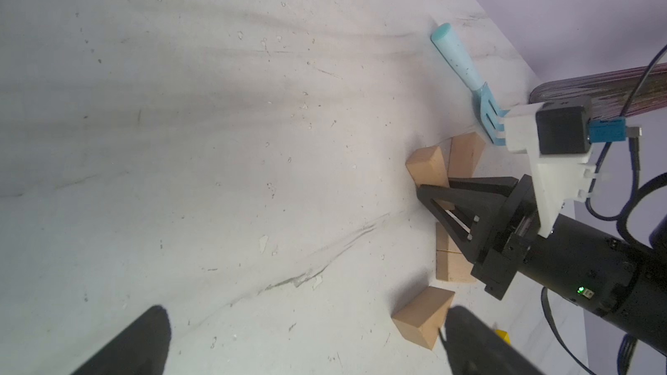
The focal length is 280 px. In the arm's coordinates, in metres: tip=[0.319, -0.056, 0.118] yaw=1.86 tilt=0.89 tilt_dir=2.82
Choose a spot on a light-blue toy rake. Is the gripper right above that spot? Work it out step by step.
Light-blue toy rake: pixel (445, 38)
Spot straight below the gripper: (217, 280)
Offset right in the picture ≈ 0.258 m
Offset up in the picture ≈ 0.248 m
Picture right, in the arm's axes = (cos(yaw), sin(yaw)) = (cos(1.86), sin(1.86)) = (-0.285, 0.958)
Picture up, in the arm's axes = (-sin(yaw), cos(yaw)) = (-0.958, -0.285)
Move = offset right × picture right + offset up × picture up = 0.258 × (-0.285, 0.958) + 0.248 × (-0.958, -0.285) = (-0.311, 0.176) m
New position = tip + move = (0.319, -0.056) + (-0.311, 0.176) = (0.008, 0.120) m
Length of the move = √((-0.311)² + 0.176²) = 0.357 m
Lined up (within 0.02 m)? 0.357 ≥ 0.02, so no
